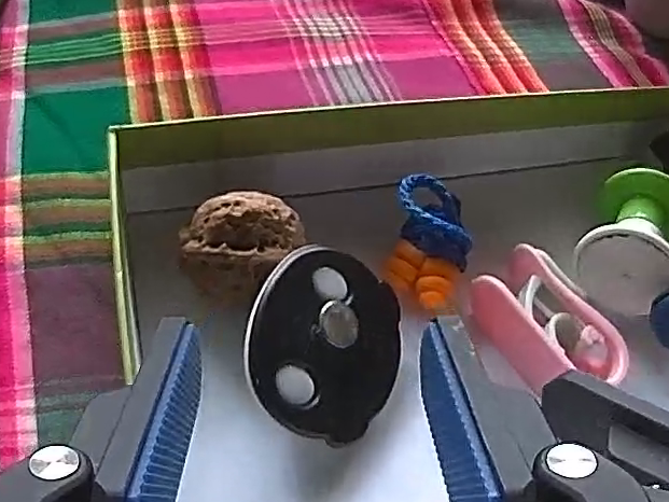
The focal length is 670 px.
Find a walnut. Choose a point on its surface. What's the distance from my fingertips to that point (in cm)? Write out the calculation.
Where the fingertips would meet: pixel (308, 338), depth: about 13.1 cm
Walnut: pixel (234, 238), depth: about 15.5 cm
Ahead = object depth - fingertip depth = 15.5 - 13.1 = 2.4 cm
Right of the fingertips: about -1.7 cm
Down from the fingertips: about -1.7 cm
Straight-line distance = sqrt(ahead^2 + right^2 + down^2) = sqrt(2.4^2 + (-1.7)^2 + (-1.7)^2) = 3.4 cm
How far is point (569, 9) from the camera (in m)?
0.289
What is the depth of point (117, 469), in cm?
7.9
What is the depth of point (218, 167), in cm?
17.9
